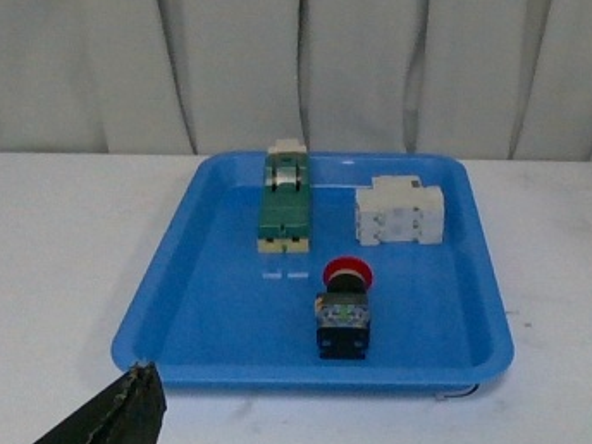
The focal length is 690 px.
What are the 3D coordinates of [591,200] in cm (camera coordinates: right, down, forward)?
(30.0, -2.2, 67.2)

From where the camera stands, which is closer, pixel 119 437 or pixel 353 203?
pixel 119 437

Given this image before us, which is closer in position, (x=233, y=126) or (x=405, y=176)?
(x=405, y=176)

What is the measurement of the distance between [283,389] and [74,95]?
1.429 ft

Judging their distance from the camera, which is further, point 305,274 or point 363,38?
point 363,38

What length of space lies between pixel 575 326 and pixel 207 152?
1.428 feet

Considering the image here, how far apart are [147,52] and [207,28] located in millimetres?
69

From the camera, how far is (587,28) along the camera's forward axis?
0.66 meters

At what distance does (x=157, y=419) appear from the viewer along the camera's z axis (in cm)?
10.2

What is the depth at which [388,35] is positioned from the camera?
67.5 cm

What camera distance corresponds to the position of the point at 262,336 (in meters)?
0.51

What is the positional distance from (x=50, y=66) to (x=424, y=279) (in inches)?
17.44

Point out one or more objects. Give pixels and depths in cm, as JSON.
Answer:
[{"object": "button", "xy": [339, 312], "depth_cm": 48.1}, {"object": "blue tray", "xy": [215, 305], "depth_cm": 54.8}]

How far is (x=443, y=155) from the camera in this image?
69.2cm

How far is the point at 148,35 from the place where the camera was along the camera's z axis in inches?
27.40

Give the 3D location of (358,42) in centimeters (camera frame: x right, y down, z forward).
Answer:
(6.4, -17.9, 68.2)

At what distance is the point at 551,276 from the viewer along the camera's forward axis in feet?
1.85

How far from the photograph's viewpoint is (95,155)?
0.79m
